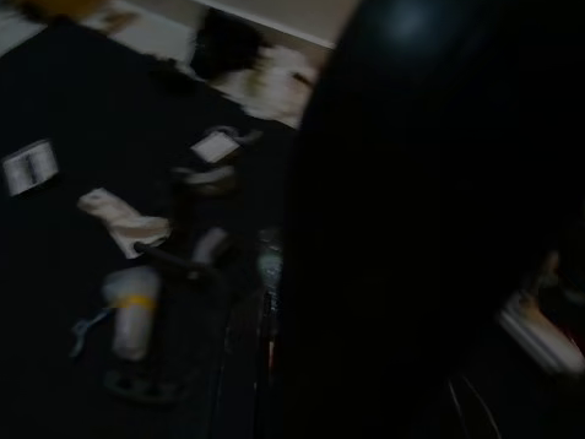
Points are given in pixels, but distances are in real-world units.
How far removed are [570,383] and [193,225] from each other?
2.200 ft

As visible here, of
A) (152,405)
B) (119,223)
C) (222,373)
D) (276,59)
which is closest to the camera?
(222,373)

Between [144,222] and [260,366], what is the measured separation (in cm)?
88.8

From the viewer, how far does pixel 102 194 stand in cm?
95.3

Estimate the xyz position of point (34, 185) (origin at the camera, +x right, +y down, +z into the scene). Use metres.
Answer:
(-0.537, -0.069, 1.030)

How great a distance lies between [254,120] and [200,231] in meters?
0.30

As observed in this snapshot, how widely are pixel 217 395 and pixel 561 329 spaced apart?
2.670ft

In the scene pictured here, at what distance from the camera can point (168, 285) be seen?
85.7cm

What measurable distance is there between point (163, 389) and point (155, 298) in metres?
0.15

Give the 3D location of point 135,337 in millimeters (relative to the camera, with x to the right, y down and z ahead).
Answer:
(-249, 187, 772)

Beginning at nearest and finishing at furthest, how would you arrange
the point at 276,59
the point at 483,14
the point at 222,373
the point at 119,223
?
1. the point at 483,14
2. the point at 222,373
3. the point at 119,223
4. the point at 276,59

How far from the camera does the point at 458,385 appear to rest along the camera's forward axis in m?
0.07

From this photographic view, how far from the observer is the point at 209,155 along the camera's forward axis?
1025 mm

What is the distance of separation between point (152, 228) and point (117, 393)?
0.980 ft

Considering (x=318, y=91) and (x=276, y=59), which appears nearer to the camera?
(x=318, y=91)

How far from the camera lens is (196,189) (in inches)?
38.05

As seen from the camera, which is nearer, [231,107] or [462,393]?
[462,393]

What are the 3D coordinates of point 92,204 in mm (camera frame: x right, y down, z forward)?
(-379, -28, 938)

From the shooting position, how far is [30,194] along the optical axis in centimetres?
102.9

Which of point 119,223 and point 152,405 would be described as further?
point 119,223

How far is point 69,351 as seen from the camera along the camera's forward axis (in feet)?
2.65

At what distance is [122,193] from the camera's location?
1003 millimetres

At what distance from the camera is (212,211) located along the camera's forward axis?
0.95m
